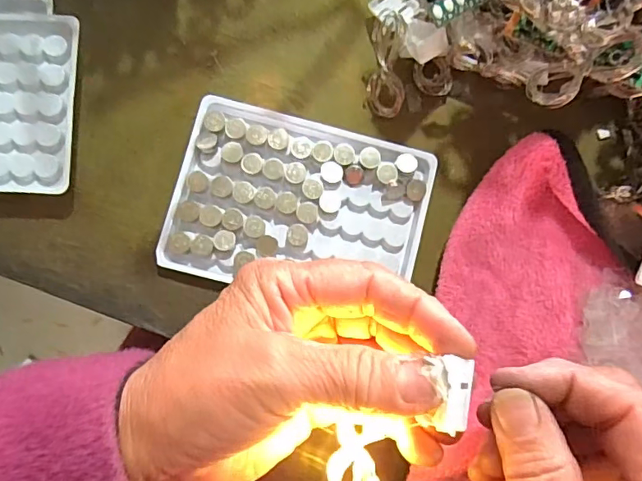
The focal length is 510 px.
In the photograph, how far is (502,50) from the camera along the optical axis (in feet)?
0.854

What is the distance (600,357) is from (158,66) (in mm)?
281

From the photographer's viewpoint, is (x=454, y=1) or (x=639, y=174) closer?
(x=454, y=1)

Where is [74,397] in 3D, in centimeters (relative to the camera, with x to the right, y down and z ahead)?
(-8.9, 5.6, 18.4)

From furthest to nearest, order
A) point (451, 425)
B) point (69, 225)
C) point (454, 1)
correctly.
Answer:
1. point (69, 225)
2. point (454, 1)
3. point (451, 425)

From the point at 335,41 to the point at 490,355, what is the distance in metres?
0.190

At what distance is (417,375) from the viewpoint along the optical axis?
0.181m

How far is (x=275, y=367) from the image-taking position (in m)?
0.172

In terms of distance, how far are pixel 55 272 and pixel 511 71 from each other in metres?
0.254

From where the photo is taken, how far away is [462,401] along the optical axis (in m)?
0.190

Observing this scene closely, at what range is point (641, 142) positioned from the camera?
28.7cm

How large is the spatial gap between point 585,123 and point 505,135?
0.047 m

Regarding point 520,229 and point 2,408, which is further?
point 520,229

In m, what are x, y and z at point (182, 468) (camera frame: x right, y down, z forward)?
(-0.049, 0.081, 0.182)

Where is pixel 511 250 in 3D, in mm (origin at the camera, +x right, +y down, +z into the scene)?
(101, 5, 272)

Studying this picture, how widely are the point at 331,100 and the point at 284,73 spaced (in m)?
0.030

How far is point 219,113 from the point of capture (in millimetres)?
268

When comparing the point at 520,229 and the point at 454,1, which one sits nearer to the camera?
the point at 454,1

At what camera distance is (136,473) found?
17.9 centimetres

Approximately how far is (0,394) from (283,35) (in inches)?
8.64

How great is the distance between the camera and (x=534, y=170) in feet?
0.866

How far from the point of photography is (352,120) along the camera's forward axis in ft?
0.925

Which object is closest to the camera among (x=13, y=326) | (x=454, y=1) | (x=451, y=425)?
(x=451, y=425)
